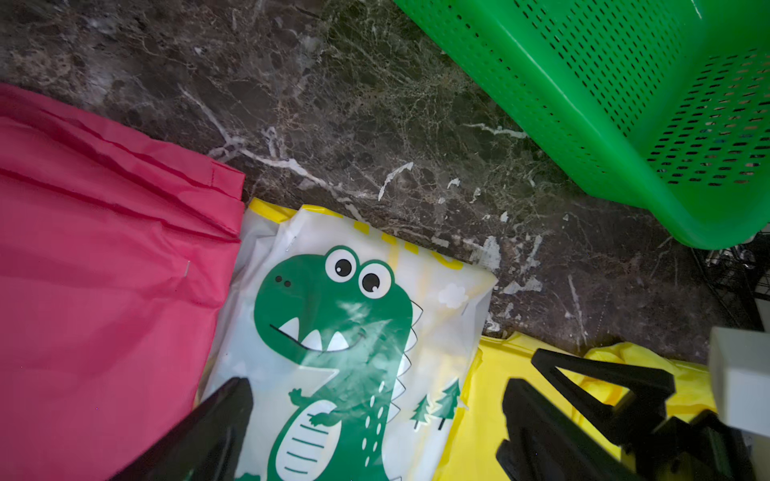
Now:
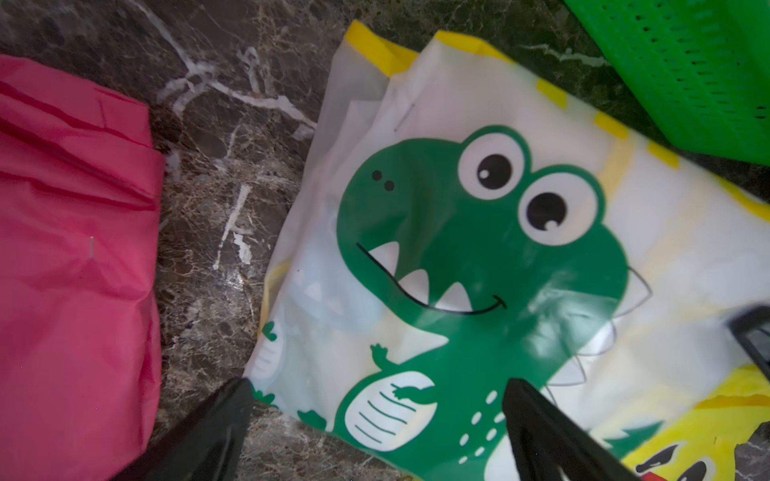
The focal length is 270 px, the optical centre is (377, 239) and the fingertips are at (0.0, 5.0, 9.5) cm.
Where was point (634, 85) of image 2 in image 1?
[547, 151]
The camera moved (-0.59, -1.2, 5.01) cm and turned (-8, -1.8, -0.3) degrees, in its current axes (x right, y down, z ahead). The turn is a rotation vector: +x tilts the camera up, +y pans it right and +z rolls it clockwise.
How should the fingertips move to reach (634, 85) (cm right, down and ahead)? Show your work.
Same point in image 1: (547, 151)
Lens distortion: small
Without the rotation = (547, 151) rotated by (8, 1.8, 0.3) degrees = (570, 106)
Disparity in x = 570 - 634 = -64 px
Pixels from centre = 570 - 377 = 193 px
Depth = (focal length · move right - pixels from centre · move ahead) / disparity = (270 · (-0.59) - 193 · 5.01) / (-64) = (-159.3 - 966.93) / (-64) = -1126.23 / (-64) = 17.6 cm
Right of the camera ≈ 16.8 cm
Down from the camera ≈ -9.4 cm
From the fingertips = (right, down, depth) - fingertips = (16.8, -9.4, 17.6) - (0.0, 5.0, 9.5) = (16.8, -14.4, 8.1) cm
Between the fingers? no
